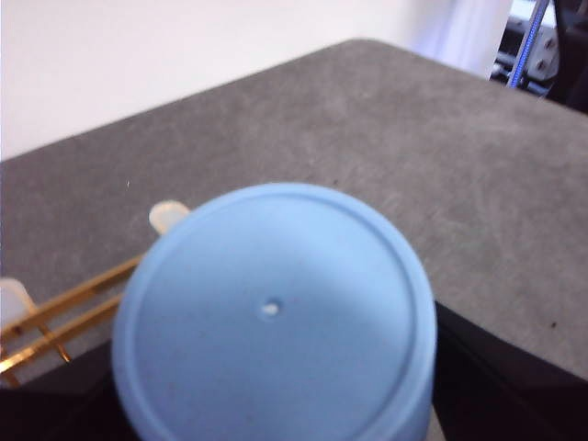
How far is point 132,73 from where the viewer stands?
1.816 feet

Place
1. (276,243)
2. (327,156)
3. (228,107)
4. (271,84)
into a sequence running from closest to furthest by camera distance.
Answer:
(276,243), (327,156), (228,107), (271,84)

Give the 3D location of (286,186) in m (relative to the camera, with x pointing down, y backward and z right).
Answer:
(-0.008, -0.095, -0.003)

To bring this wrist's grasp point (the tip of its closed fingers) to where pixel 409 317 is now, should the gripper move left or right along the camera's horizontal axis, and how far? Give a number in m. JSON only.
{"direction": "right", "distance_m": 0.020}

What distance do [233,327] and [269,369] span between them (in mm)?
11

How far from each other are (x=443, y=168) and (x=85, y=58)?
44.8cm

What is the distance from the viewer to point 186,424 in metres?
0.068

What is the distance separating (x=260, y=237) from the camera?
0.293 feet

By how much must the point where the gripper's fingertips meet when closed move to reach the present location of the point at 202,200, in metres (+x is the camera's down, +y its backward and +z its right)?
(-0.049, -0.314, -0.105)

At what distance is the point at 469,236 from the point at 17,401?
0.409 meters

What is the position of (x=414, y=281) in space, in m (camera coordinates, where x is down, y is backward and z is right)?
(0.012, -0.081, 0.022)

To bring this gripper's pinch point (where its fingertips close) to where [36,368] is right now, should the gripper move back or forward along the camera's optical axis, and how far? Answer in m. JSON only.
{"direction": "forward", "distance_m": 0.175}

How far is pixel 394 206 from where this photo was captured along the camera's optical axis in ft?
1.455

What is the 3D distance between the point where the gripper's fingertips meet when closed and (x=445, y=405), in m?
0.049

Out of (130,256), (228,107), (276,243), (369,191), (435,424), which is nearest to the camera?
(276,243)

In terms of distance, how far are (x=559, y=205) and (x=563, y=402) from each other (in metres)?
0.450

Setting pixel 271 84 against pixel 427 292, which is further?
pixel 271 84

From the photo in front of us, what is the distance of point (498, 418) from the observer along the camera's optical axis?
0.084m

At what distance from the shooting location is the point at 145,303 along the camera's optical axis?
82 mm

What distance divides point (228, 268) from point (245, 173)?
40.5cm

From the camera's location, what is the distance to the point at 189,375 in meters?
0.073

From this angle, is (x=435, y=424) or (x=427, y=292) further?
(x=435, y=424)

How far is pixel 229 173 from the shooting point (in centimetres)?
48.2

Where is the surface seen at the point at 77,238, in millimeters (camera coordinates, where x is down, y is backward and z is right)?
(17, -403, -215)

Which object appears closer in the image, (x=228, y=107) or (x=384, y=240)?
(x=384, y=240)

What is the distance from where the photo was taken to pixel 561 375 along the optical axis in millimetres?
82

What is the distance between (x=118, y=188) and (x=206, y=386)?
1.424 ft
